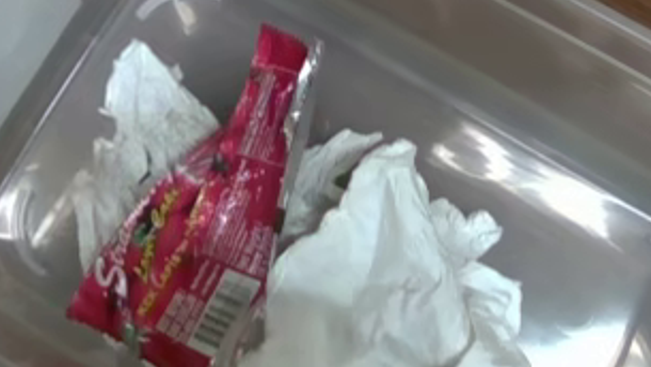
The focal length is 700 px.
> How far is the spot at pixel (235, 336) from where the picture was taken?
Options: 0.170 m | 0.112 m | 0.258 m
0.258 m
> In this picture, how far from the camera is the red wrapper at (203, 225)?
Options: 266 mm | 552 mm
266 mm
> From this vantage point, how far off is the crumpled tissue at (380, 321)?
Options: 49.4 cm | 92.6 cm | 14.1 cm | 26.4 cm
26.4 cm
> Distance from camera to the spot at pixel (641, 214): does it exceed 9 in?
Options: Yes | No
Yes
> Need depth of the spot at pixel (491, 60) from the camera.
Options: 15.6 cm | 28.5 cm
28.5 cm
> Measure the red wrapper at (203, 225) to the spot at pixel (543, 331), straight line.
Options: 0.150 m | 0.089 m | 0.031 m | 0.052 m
0.150 m
